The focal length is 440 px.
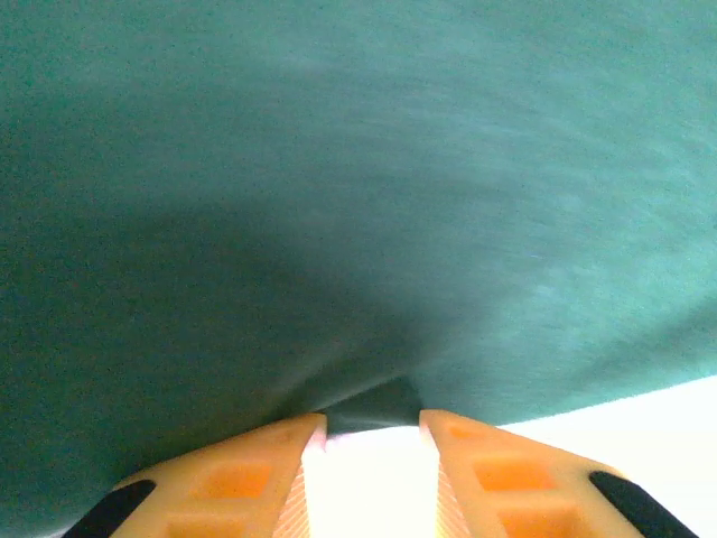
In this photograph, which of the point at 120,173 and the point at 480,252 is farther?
the point at 480,252

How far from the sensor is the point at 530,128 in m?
0.087

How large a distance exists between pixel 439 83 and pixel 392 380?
0.060 m

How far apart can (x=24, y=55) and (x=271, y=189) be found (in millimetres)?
36

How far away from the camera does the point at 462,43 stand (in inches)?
2.99

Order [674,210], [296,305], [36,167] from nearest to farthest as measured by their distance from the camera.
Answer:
[36,167] → [296,305] → [674,210]

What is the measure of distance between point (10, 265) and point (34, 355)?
1.5 centimetres

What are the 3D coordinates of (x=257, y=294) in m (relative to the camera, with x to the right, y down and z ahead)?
(-0.019, 0.004, 0.078)

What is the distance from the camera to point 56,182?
6.2 cm

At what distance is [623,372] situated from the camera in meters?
0.116

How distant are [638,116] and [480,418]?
0.253 feet

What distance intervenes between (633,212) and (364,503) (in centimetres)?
9.5

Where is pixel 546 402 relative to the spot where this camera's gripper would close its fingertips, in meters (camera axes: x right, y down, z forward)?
(0.045, 0.000, 0.017)

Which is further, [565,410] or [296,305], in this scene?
[565,410]

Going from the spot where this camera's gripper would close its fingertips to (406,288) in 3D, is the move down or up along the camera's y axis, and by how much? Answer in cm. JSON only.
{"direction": "up", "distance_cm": 3.1}

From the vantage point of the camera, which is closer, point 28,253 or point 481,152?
point 28,253

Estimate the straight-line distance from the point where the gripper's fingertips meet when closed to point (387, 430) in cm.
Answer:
0.9

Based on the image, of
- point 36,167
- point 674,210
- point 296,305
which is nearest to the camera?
point 36,167

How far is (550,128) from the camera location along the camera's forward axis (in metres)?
0.089

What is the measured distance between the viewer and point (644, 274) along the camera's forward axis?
10.7cm

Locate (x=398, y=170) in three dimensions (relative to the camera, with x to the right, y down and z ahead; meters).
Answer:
(0.007, -0.018, 0.080)

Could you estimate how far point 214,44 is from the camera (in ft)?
0.209

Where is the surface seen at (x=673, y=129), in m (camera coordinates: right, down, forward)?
(0.070, -0.031, 0.096)

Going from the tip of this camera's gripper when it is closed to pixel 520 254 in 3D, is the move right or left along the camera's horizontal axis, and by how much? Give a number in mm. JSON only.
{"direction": "right", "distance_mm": 33}

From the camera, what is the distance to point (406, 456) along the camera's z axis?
0.347 ft

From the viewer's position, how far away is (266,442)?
0.076m
